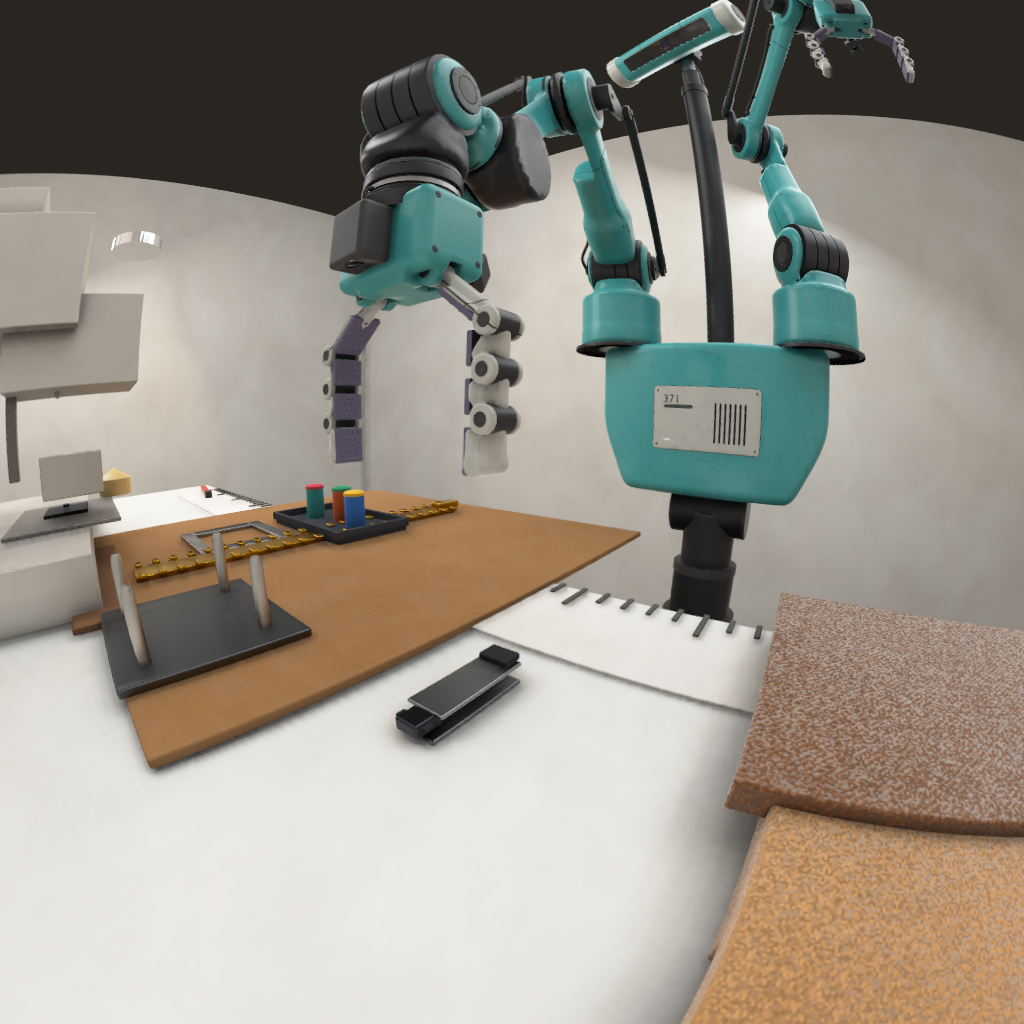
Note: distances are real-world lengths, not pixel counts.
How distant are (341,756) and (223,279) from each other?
2.634m

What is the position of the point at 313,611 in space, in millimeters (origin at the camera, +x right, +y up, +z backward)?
(-184, -92, -381)

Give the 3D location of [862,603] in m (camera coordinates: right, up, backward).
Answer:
(1.327, -0.346, -1.307)

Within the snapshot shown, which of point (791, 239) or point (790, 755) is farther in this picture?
point (791, 239)

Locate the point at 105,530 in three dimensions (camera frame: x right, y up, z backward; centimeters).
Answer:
(-83.6, -3.8, -65.2)

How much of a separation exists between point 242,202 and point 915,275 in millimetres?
3251

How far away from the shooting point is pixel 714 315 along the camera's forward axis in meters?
0.696

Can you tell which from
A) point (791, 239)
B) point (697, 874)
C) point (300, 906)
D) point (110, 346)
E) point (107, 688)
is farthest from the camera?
point (791, 239)

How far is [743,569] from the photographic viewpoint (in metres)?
1.593

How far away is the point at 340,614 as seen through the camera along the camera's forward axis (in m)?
0.380

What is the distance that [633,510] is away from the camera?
1.845 meters

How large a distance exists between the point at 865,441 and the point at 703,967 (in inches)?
67.36

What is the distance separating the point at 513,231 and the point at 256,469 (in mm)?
1906

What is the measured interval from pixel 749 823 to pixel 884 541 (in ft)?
5.404

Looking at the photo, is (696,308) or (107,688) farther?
(696,308)

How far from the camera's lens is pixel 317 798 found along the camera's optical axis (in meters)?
0.179

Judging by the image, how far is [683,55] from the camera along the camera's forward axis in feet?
1.831

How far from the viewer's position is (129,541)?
55.8 cm

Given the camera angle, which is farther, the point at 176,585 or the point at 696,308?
the point at 696,308

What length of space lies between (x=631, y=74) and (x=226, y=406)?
2350 millimetres

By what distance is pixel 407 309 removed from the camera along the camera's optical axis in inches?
97.22

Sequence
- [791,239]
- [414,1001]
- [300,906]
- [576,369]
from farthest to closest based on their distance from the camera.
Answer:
[576,369], [791,239], [300,906], [414,1001]

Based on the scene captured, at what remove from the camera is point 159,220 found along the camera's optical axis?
1.457 metres
